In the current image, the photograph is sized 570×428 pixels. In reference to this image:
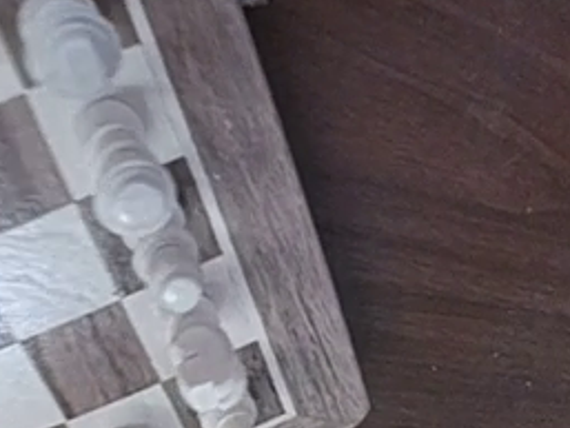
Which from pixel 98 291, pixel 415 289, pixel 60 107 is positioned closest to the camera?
pixel 60 107

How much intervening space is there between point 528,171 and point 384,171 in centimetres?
5.9

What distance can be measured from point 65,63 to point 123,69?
58 millimetres

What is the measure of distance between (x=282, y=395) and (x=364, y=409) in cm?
3.1

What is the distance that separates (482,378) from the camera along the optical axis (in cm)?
29.1

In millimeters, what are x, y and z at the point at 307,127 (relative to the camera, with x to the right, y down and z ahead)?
(7, -26, 222)

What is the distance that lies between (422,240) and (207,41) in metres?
0.112

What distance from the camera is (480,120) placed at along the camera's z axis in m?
0.243

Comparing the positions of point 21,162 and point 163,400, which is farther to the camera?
point 163,400

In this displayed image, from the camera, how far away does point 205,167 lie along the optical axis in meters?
0.189

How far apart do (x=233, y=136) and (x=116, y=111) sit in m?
0.031

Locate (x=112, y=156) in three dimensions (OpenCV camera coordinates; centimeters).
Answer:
(-3.4, -1.1, 14.3)

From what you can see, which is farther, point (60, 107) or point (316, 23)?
point (316, 23)

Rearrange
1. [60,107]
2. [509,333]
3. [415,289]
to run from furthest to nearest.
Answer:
[509,333] → [415,289] → [60,107]

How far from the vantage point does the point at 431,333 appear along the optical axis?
272 mm

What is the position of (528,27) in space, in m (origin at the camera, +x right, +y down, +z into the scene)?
(0.082, -0.060, 0.237)

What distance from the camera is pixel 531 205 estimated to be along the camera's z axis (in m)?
0.265

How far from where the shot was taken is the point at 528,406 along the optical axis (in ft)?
1.015

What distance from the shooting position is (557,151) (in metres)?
0.260

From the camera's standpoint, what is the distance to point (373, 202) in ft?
0.789

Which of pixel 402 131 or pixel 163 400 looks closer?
pixel 163 400

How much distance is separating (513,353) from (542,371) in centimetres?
2.3

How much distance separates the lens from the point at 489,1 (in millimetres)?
228
